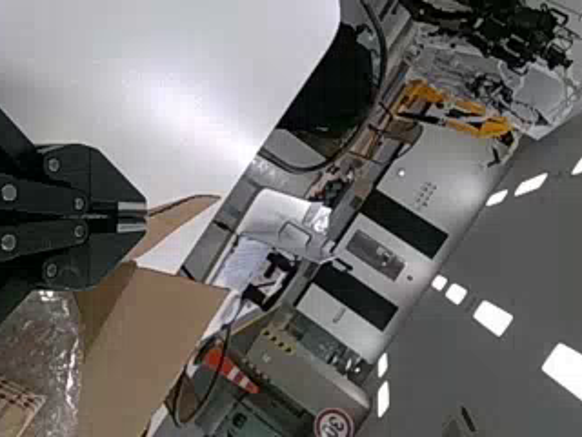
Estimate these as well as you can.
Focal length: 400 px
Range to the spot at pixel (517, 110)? about 3.46m
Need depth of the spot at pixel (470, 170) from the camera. about 9.23m
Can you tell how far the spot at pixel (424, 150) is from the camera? about 9.53m
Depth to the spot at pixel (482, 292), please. about 5.75m
